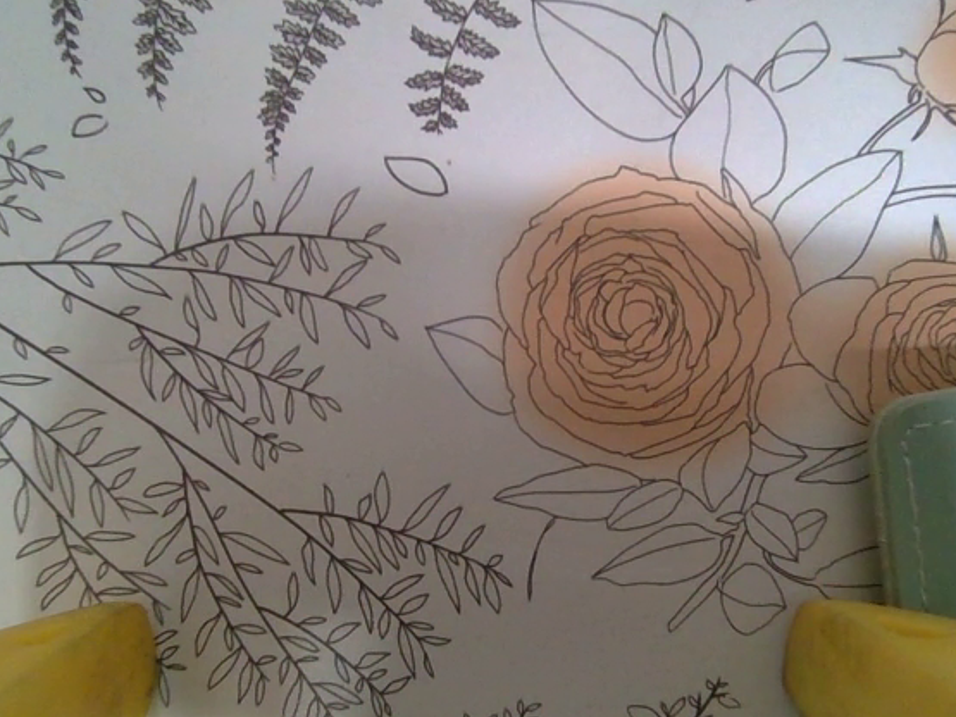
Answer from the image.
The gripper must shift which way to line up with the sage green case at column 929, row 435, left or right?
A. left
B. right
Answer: B
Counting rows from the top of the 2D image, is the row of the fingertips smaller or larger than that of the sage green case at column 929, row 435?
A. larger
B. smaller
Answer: A
